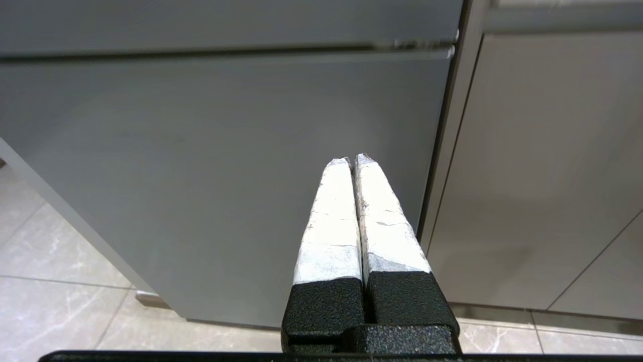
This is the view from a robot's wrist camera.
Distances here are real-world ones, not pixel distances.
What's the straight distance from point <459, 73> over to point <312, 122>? 197mm
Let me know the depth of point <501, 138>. Maybe 472mm.
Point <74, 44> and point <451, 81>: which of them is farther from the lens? Point <451, 81> is further.
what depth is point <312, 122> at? About 390mm.
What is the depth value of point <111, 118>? That's 414mm.
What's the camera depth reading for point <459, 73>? 409mm.
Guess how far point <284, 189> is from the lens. Roughly 482mm from the viewpoint.
